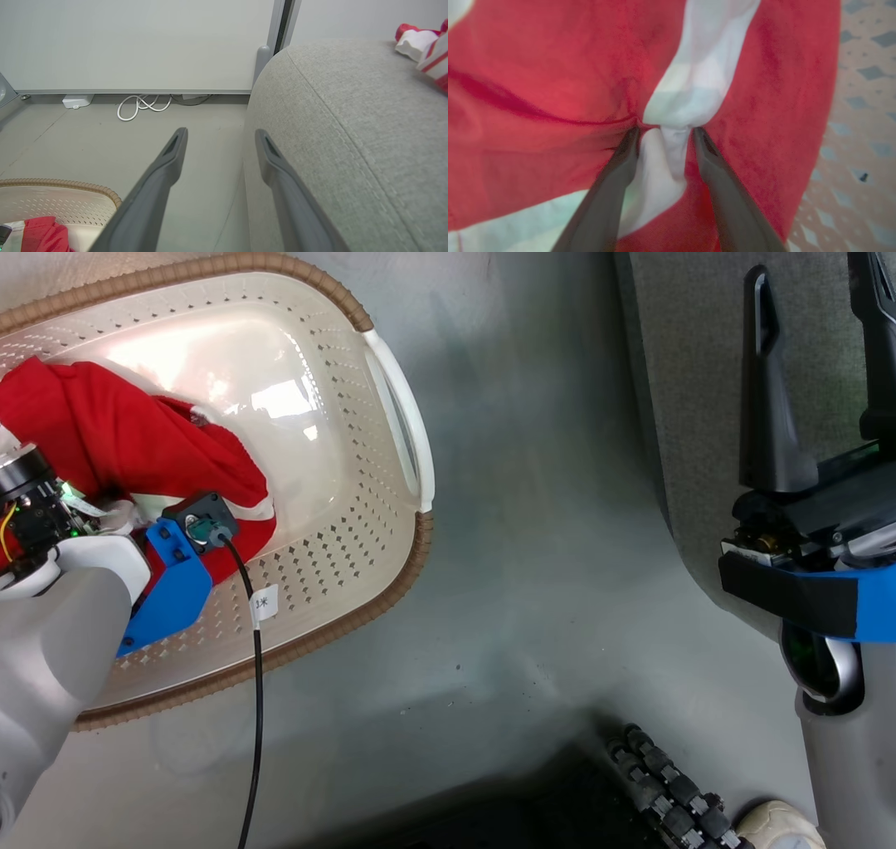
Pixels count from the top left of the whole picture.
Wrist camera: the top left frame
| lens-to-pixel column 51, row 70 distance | 22.3 inches |
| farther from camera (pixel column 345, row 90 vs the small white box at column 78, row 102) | the small white box at column 78, row 102 |
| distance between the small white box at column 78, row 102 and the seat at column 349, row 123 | 33.7 inches |
